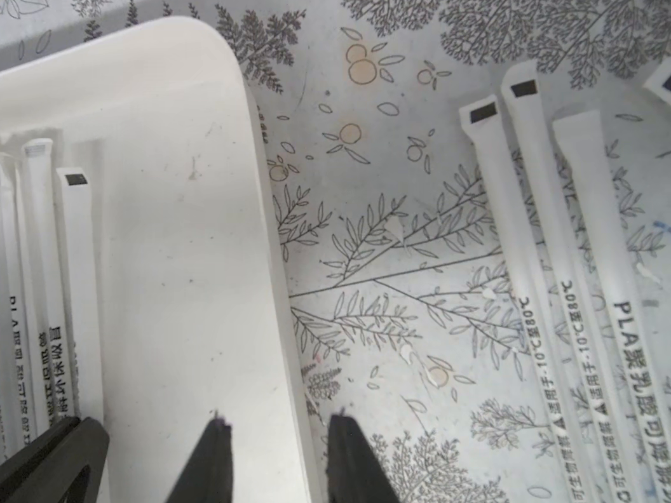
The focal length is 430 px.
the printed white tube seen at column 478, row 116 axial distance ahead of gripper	3.8 in
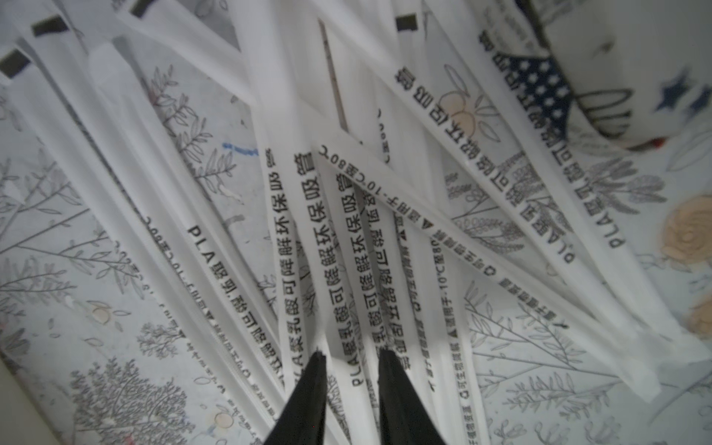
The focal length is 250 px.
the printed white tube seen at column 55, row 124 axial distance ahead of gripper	1.5 in
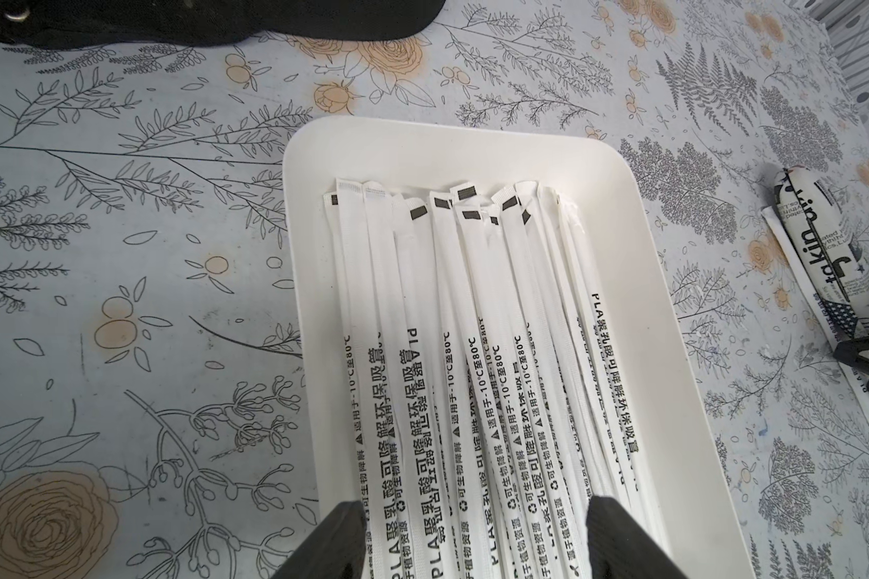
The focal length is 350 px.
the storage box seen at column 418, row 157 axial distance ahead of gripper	4.9 in
